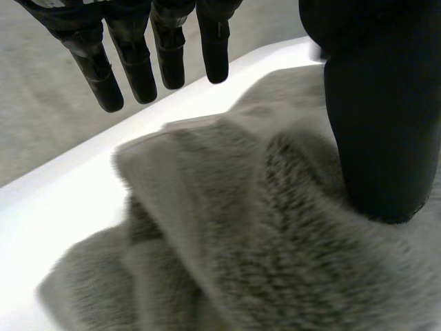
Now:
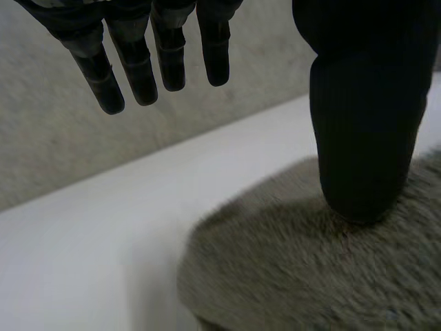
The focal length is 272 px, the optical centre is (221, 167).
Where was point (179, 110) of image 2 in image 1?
[77, 103]
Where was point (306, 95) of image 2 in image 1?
hidden
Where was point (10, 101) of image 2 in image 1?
out of view
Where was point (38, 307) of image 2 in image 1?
out of view
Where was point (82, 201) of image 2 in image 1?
out of view
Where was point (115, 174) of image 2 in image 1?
[7, 191]
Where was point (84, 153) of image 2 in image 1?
out of view
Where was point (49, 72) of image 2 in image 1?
out of view
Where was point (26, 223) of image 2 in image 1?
out of view
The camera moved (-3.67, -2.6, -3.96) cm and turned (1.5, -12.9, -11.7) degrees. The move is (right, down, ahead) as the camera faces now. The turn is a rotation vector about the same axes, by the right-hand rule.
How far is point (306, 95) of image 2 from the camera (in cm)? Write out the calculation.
In image 1: hidden, so can't triangulate
Estimated depth ~ 80.1 cm
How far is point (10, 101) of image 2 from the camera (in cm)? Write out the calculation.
In image 1: out of view, so can't triangulate
Estimated depth ~ 51.4 cm
